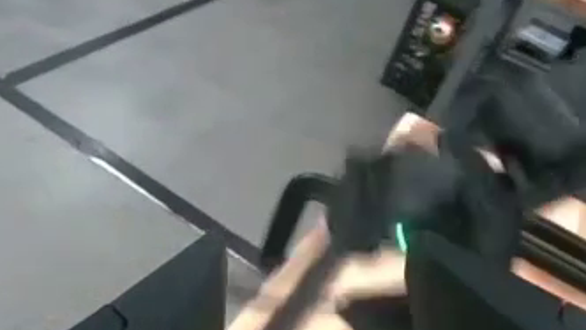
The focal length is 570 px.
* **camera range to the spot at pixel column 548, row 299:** 0.08 metres
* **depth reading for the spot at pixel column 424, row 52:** 2.47 metres
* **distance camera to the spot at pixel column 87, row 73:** 2.16 metres
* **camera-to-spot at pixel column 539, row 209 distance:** 0.34 metres
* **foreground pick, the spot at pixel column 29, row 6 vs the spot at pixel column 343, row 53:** The spot at pixel column 29, row 6
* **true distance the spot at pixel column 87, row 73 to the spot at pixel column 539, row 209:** 2.08 metres
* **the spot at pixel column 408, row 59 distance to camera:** 2.55 metres
